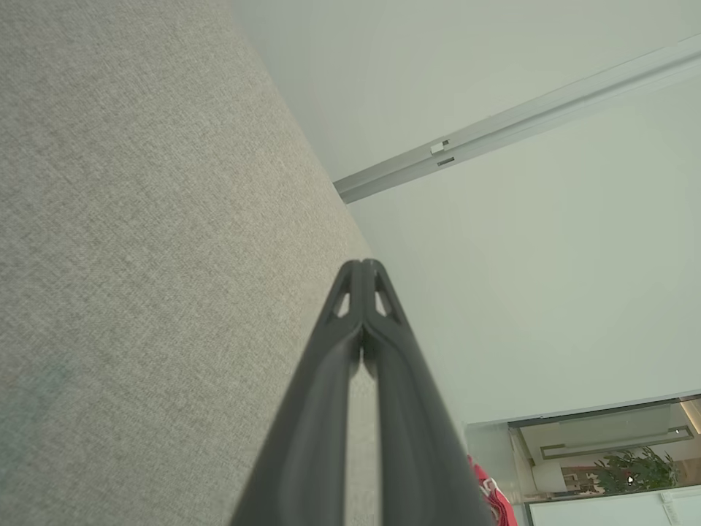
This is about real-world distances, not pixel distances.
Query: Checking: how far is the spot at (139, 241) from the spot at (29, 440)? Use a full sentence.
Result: The distance from the spot at (139, 241) to the spot at (29, 440) is 9.2 cm.
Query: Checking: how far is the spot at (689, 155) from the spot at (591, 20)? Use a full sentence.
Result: The distance from the spot at (689, 155) to the spot at (591, 20) is 34.7 cm.
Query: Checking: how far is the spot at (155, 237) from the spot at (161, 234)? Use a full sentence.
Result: The distance from the spot at (155, 237) to the spot at (161, 234) is 0.3 cm.
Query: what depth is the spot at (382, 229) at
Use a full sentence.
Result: The estimated depth of the spot at (382, 229) from the camera is 84.9 cm.
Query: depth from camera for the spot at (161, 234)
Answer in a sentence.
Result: The camera's distance to the spot at (161, 234) comes out to 18.7 cm.
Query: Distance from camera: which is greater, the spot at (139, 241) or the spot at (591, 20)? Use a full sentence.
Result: Depth comparison of the spot at (139, 241) and the spot at (591, 20): the farther is the spot at (591, 20).
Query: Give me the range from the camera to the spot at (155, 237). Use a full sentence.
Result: Judging by eye, the spot at (155, 237) is 18.5 cm from the camera.
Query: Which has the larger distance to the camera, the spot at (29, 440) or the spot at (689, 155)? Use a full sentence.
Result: Of the spot at (29, 440) and the spot at (689, 155), the camera is farther from the spot at (689, 155).
